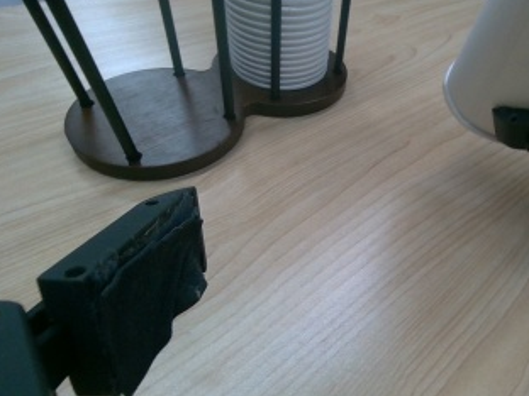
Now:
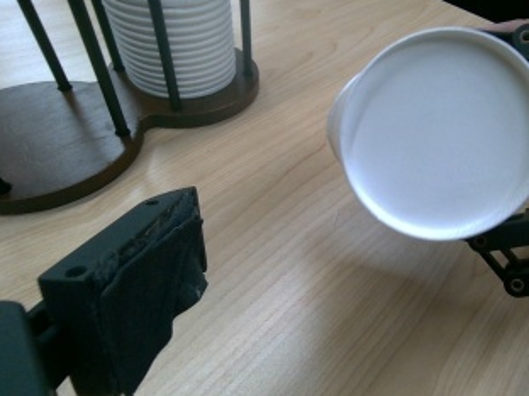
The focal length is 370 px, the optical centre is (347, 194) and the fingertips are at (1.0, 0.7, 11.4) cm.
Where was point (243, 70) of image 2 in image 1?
[333, 68]
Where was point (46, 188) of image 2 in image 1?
[167, 160]
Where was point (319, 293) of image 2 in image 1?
[401, 284]
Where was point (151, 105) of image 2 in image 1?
[254, 94]
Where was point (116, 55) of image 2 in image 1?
[224, 46]
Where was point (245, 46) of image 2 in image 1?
[339, 45]
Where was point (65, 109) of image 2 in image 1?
[180, 92]
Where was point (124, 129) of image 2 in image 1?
[231, 113]
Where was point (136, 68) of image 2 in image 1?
[243, 59]
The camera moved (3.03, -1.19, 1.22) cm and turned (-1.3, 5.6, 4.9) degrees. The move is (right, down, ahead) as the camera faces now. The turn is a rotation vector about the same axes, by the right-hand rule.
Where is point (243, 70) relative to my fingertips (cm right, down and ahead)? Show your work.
Same point in image 1: (333, 68)
Lens distortion: small
Without the rotation = (333, 68) rotated by (1.3, -5.6, -4.9) degrees = (285, 60)
Disparity in x = 285 − 243 = 42 px
Pixels from centre = 285 − 347 = -62 px
Depth = (focal length × move right − pixels from centre × move ahead) ÷ disparity = (370 × 3.03 − (-62) × 1.22) ÷ 42 = (1121.1 − (-75.64)) ÷ 42 = 1196.74 ÷ 42 = 28.5 cm
Right of the camera = (x − centre x) × depth ÷ focal length = (243 − 347) × 28.5 ÷ 370 = -8.0 cm
Down from the camera = (y − centre y) × depth ÷ focal length = (70 − 194) × 28.5 ÷ 370 = -9.6 cm
From the fingertips = (right, down, depth) − fingertips = (-8.0, -9.6, 28.5) − (1.0, 0.7, 11.4) = (-9.0, -10.3, 17.1) cm
Would the fingertips close on that exact spot? no
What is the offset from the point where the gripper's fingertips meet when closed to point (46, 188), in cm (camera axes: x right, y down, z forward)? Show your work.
Same point in image 1: (167, 160)
Lens distortion: small
Without the rotation = (167, 160) rotated by (1.3, -5.6, -4.9) degrees = (117, 167)
Disparity in x = 117 − 46 = 71 px
Pixels from centre = 117 − 347 = -230 px
Depth = (focal length × move right − pixels from centre × move ahead) ÷ disparity = (370 × 3.03 − (-230) × 1.22) ÷ 71 = (1121.1 − (-280.6)) ÷ 71 = 1401.7 ÷ 71 = 19.7 cm
Right of the camera ≈ -16.3 cm
Down from the camera ≈ -0.3 cm
From the fingertips = (right, down, depth) − fingertips = (-16.3, -0.3, 19.7) − (1.0, 0.7, 11.4) = (-17.3, -1.0, 8.3) cm
Would the fingertips close on that exact spot? no
